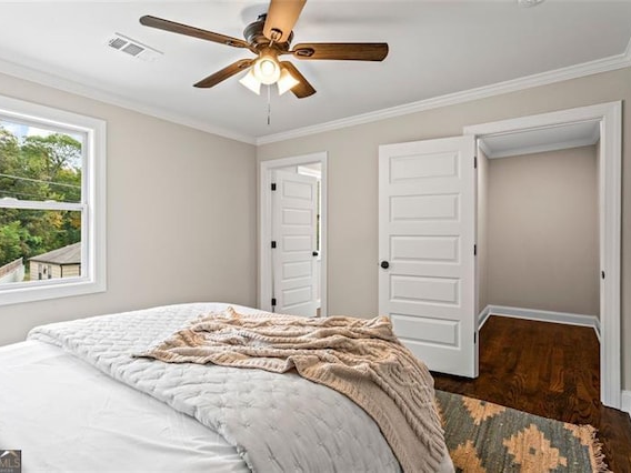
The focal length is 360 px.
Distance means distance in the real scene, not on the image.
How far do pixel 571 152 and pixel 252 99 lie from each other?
4.43 m

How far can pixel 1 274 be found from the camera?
254 cm

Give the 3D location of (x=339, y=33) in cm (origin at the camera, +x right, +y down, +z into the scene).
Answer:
(14, -123, 220)

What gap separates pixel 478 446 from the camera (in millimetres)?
2052

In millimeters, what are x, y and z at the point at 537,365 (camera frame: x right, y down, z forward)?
(2040, 1194, 3386)

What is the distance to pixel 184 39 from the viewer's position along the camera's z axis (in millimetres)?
2235

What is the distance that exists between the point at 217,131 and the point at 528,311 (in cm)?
492

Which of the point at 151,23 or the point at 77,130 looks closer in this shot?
the point at 151,23

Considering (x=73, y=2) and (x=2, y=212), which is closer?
(x=73, y=2)

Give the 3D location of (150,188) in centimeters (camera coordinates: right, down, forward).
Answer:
(-155, -45, 337)

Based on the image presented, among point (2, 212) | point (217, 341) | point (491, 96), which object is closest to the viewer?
point (217, 341)

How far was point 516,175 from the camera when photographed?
17.7 feet

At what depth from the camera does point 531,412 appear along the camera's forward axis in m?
2.48

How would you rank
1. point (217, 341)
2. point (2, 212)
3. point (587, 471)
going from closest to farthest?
point (217, 341), point (587, 471), point (2, 212)

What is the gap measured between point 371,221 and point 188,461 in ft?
10.0

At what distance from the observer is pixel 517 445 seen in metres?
2.07

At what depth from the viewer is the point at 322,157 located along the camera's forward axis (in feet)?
13.1

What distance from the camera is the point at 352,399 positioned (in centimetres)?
115

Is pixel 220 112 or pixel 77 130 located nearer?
pixel 77 130

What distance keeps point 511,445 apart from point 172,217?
323 centimetres

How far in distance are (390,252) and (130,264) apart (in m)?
2.38

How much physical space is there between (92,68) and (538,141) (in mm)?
5167

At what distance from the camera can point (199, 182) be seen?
3.83 meters
